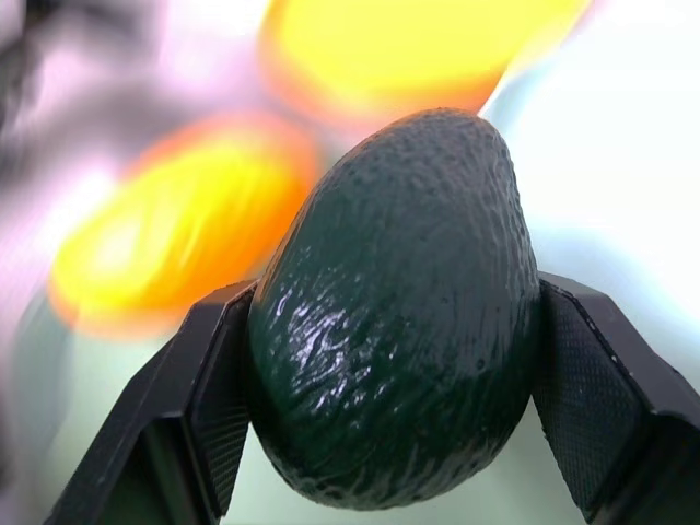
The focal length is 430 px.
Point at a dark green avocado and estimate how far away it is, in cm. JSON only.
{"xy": [395, 322], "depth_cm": 6.3}
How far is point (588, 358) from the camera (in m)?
0.068
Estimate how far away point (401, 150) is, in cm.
8.4
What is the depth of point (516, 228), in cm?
8.3
